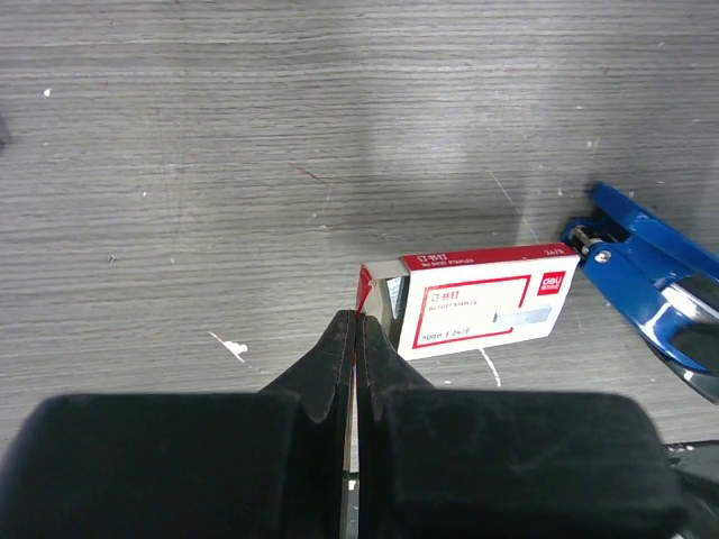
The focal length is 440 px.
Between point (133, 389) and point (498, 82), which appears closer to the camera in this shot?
point (498, 82)

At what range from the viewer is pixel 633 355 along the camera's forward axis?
0.802ft

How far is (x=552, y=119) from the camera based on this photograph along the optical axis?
0.177 metres

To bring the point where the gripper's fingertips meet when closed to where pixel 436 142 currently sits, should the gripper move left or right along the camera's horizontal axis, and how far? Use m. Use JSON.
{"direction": "right", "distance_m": 0.033}

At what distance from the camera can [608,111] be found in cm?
17.8

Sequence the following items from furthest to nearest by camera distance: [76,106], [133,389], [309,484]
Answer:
1. [133,389]
2. [76,106]
3. [309,484]

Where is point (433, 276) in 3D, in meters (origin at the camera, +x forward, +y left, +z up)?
(0.141, -0.023, -0.002)

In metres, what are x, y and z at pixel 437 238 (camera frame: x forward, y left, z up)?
(0.197, -0.035, 0.015)

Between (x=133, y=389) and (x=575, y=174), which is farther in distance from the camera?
(x=133, y=389)

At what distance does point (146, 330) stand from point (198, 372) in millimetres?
33

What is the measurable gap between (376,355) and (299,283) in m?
0.104

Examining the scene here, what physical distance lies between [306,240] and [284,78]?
6.5 cm

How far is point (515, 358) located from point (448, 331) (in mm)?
99

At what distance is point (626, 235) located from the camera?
0.590ft

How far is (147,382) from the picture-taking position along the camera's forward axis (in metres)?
0.218

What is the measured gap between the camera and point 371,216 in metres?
0.189

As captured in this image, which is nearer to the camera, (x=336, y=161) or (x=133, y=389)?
(x=336, y=161)

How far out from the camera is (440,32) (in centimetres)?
15.7

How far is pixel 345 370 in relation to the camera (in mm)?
95

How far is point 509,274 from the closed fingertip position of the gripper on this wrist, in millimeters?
56

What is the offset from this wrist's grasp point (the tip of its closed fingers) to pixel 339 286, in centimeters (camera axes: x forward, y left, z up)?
(5.4, 0.7, 1.0)

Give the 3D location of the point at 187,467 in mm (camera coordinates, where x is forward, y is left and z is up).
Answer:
(31, 12, -14)

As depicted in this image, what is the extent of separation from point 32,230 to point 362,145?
0.452 ft

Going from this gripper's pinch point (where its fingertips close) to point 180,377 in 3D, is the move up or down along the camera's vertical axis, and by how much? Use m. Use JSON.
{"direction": "down", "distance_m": 0.036}

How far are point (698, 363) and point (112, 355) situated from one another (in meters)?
0.274

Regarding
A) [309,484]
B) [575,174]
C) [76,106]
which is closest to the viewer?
[309,484]

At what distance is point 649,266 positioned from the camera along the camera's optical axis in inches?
7.23
